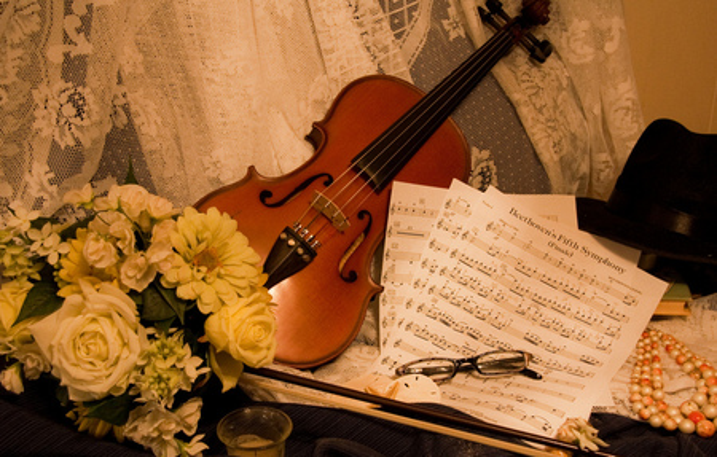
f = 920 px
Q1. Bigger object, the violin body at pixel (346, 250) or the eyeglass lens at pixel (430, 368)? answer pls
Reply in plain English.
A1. In reality, between the violin body at pixel (346, 250) and the eyeglass lens at pixel (430, 368), the bigger object is the violin body.

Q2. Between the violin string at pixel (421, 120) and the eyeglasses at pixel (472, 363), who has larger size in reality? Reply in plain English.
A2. The bigger of the two, the violin string at pixel (421, 120) or the eyeglasses at pixel (472, 363), is the violin string.

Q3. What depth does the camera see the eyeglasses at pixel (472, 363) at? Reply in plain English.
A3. The z-distance from the camera to the eyeglasses at pixel (472, 363) is 97.7 cm.

